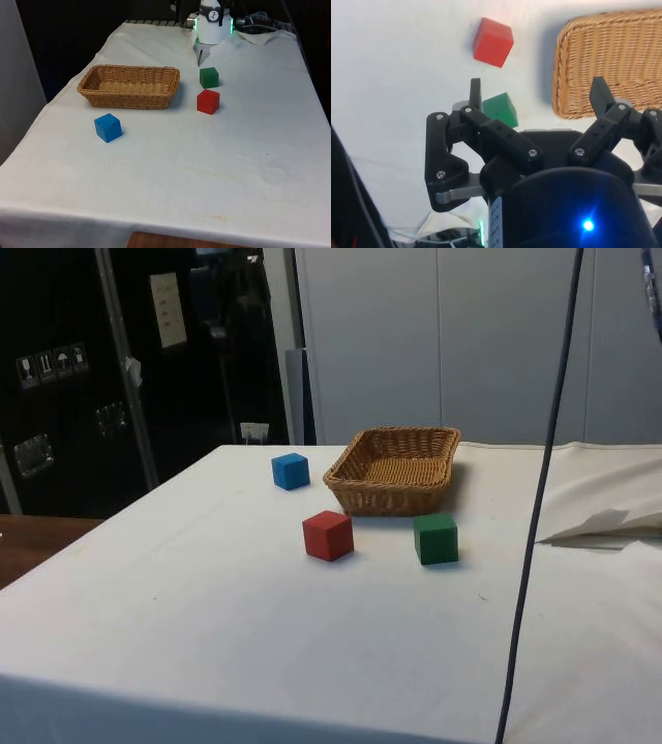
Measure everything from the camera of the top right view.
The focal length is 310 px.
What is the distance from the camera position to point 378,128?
2.097 ft

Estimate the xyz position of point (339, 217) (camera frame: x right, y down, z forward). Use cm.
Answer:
(-42.6, 23.8, 85.5)

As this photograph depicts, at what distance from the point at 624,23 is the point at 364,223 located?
811mm

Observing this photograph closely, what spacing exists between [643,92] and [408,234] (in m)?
0.732

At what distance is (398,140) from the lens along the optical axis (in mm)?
667

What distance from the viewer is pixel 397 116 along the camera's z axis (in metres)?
0.621

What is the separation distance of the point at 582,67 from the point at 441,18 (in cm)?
25.1

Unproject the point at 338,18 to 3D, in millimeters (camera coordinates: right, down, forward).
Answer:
(-243, -171, 483)

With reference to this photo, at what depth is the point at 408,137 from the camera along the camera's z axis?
66.1 cm

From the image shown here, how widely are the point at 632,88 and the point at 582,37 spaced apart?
0.158 m

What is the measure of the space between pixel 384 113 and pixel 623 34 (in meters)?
0.454

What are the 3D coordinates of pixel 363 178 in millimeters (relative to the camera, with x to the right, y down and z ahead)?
(-314, 116, 745)

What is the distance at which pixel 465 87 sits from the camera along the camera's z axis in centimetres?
58.5

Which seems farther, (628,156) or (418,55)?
(628,156)

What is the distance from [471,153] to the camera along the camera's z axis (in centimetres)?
70.8

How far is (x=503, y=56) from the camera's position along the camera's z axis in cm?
48.9

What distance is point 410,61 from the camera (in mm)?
542

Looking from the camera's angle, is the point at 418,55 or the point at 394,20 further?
the point at 418,55

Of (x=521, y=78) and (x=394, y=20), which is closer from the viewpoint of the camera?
(x=394, y=20)

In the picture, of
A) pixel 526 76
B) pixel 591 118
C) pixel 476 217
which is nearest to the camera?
pixel 526 76

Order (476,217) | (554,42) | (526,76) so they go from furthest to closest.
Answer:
(476,217), (526,76), (554,42)

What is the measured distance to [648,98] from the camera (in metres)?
0.605

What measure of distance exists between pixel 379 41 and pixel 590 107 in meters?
0.380
